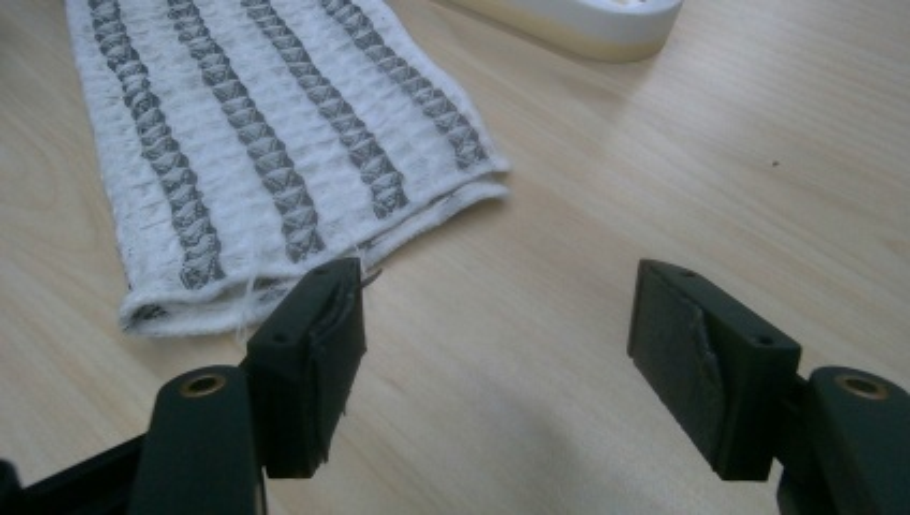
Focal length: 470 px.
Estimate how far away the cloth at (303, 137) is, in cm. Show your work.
True size: about 14.6 cm
Opposite edges: (101, 173), (473, 108)
Size in pixels = sqrt((473 - 101)^2 + (173 - 108)^2) = 378 px
Distance from the camera = focal length * true size / size in pixels = 470 * 14.6 / 378 = 18.2 cm
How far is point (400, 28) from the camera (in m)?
0.232
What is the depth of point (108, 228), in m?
0.172
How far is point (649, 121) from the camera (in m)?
0.205
